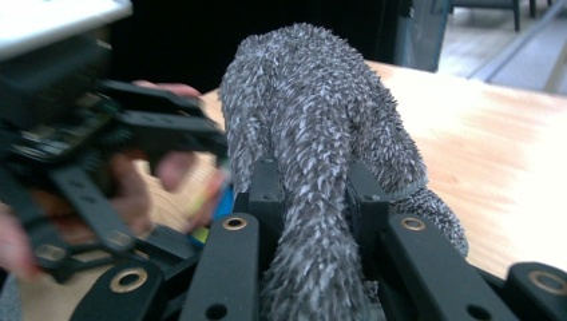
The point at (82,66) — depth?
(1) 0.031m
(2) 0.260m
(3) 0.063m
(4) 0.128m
4
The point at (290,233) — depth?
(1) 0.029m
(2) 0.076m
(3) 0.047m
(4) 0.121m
2
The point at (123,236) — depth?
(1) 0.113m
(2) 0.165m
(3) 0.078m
1
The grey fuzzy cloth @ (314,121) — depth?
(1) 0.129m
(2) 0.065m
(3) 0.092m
3
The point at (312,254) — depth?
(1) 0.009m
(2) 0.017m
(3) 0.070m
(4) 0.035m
3
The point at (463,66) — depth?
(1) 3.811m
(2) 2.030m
2
